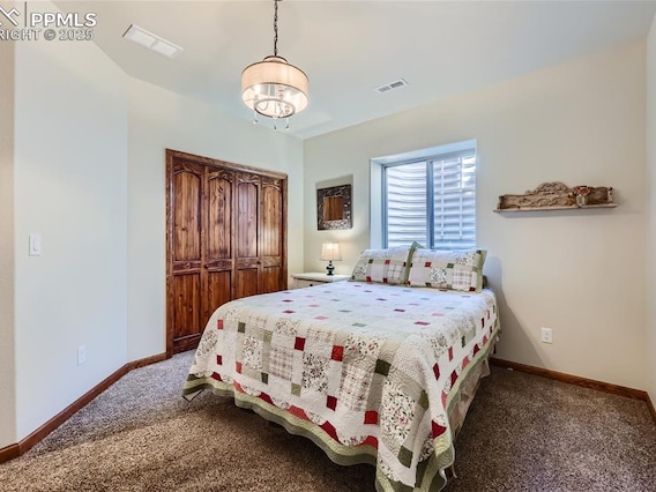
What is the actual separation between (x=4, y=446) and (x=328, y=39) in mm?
3135

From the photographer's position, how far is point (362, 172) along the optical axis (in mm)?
4080

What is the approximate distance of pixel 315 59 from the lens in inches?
103

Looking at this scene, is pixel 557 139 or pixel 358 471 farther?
pixel 557 139

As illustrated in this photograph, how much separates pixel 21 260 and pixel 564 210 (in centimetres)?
375

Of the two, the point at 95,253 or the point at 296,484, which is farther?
the point at 95,253

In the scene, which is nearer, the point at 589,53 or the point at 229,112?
the point at 589,53

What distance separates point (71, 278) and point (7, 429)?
35.2 inches

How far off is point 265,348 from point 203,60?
233 centimetres

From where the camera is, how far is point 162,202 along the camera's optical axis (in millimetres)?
3157

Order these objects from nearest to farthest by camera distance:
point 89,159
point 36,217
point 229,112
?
1. point 36,217
2. point 89,159
3. point 229,112

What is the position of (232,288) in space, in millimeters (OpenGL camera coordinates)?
(-1122, -495, -3834)

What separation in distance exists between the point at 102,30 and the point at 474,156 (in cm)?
338

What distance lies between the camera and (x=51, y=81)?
200 centimetres

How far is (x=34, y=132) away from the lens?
1.87 meters

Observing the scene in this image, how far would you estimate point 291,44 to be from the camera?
2420 mm

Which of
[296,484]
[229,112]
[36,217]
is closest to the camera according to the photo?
[296,484]

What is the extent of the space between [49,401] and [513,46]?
13.0 feet

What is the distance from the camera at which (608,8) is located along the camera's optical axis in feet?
6.81

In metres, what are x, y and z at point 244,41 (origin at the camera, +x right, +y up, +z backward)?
(-0.61, 1.49, -2.37)

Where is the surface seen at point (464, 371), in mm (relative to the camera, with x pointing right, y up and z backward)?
(776, -711, -1880)

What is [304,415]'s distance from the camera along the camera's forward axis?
5.41 ft

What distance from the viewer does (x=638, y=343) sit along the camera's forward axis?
2432 millimetres
